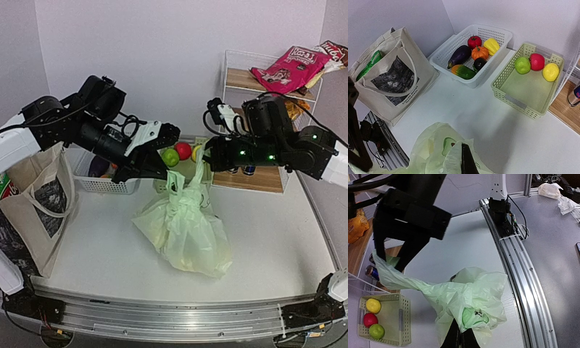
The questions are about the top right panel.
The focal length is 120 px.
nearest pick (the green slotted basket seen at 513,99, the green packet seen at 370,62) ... green slotted basket
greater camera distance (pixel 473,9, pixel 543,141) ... pixel 473,9
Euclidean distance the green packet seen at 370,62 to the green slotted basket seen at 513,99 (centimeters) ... 60.1
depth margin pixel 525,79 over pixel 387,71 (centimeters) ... 11.4
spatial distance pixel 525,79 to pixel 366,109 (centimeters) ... 86.2
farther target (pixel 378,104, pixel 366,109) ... pixel 366,109
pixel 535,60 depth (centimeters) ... 44.6
